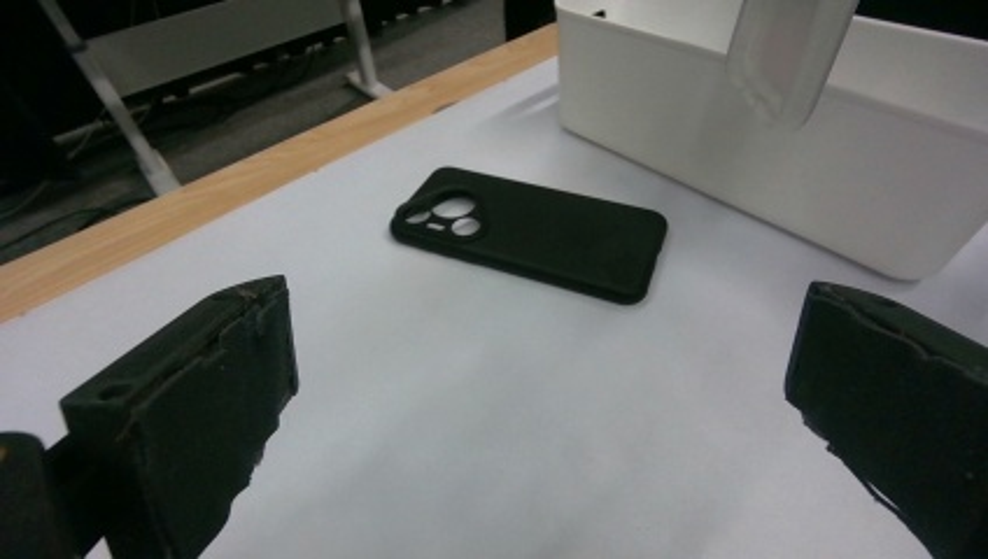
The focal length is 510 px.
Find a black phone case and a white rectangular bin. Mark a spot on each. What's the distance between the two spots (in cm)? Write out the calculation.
Black phone case: pixel (574, 241), depth ≈ 29.9 cm
White rectangular bin: pixel (865, 180), depth ≈ 25.4 cm
Offset in the image plane ≈ 14.4 cm
Depth offset = 29.9 - 25.4 = 4.5 cm
Straight-line distance = √(offset in the image plane² + depth offset²) = √(14.4² + 4.5²) = 15.1 cm
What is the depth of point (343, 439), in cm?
23.0
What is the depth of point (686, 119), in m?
0.31
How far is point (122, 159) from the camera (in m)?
1.59
